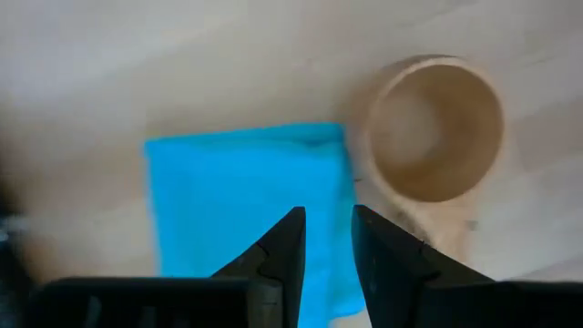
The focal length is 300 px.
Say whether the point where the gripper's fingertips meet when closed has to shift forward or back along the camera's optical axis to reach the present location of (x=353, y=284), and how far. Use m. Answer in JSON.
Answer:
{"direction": "back", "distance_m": 0.028}

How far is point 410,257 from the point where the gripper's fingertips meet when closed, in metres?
0.05

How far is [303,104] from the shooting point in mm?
229

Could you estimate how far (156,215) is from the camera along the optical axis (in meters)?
0.24

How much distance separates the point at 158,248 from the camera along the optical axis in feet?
0.80

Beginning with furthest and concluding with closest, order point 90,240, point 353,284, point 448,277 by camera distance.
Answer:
1. point 90,240
2. point 353,284
3. point 448,277

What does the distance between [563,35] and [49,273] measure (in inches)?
18.19

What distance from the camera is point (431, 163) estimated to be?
23.5 centimetres

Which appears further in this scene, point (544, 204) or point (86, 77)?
point (544, 204)

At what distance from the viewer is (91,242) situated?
24.7 cm

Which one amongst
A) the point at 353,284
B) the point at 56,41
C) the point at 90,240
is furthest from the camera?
the point at 90,240

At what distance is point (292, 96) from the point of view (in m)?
0.23

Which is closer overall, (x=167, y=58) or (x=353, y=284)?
(x=353, y=284)

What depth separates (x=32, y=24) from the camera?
0.21m

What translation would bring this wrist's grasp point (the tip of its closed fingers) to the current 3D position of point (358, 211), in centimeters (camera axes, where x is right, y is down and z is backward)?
(1.1, -0.5, 1.3)

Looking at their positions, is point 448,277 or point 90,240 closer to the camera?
point 448,277

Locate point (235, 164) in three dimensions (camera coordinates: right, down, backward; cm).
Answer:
(-4.5, -0.2, -22.7)

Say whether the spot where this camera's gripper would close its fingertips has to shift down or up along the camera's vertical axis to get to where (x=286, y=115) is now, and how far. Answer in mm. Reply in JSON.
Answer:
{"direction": "up", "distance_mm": 60}

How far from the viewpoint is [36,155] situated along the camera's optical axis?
0.23 m

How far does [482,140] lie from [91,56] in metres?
0.28

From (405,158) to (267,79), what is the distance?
0.419 feet

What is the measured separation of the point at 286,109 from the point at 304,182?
0.192 ft

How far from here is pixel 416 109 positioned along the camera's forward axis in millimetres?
234

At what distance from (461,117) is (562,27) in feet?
0.36

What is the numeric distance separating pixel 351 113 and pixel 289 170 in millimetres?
66

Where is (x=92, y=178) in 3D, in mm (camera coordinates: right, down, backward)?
(-162, 9, -234)

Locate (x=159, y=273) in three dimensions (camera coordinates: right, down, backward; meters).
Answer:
(-0.115, 0.091, -0.251)
